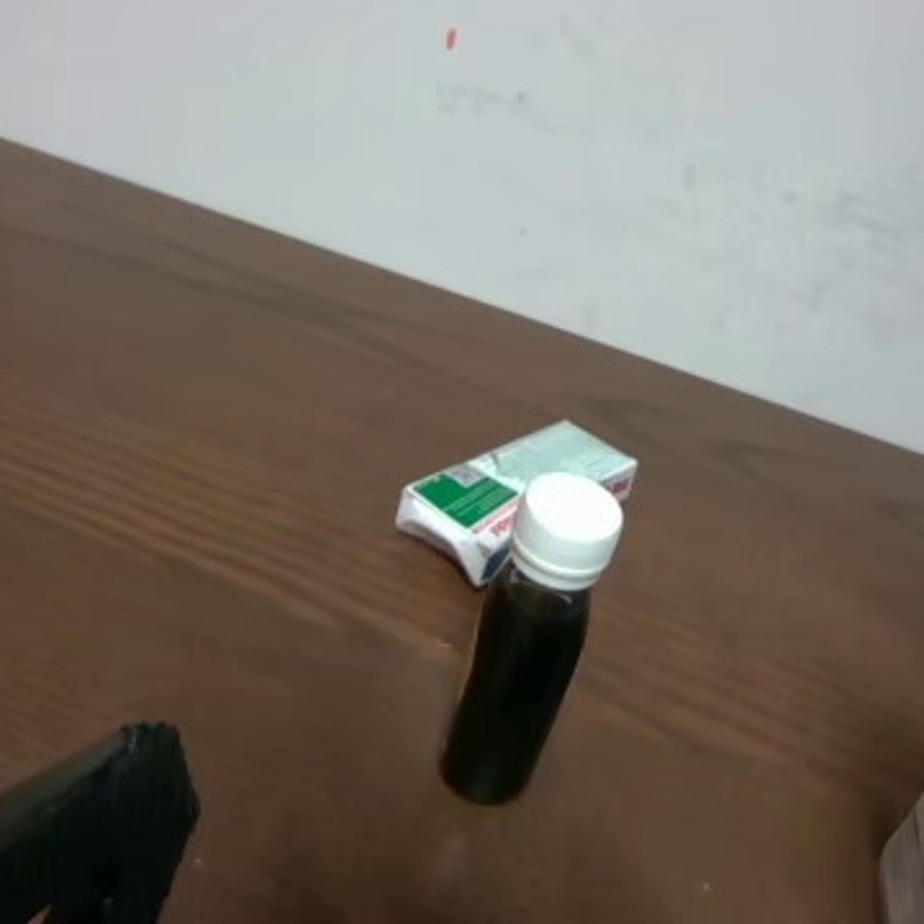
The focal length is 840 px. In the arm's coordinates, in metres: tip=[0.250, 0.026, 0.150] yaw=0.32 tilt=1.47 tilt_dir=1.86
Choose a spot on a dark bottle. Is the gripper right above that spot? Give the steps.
Dark bottle: at (568, 522)
Where the gripper would land: below the image
Gap right in the image ≈ 0.018 m
Gap up in the image ≈ 0.124 m
Image right, in the arm's axes = (cos(yaw), sin(yaw)) = (cos(0.32), sin(0.32)) = (0.949, 0.315)
Image up, in the arm's axes = (-sin(yaw), cos(yaw)) = (-0.315, 0.949)
Move = gap right × image right + gap up × image up = 0.018 × (0.949, 0.315) + 0.124 × (-0.315, 0.949) = (-0.022, 0.123) m
New position = tip + move = (0.250, 0.026) + (-0.022, 0.123) = (0.228, 0.149) m
Length of the move = √((-0.022)² + 0.123²) = 0.125 m
Lined up (within 0.02 m)? 0.125 ≥ 0.02, so no
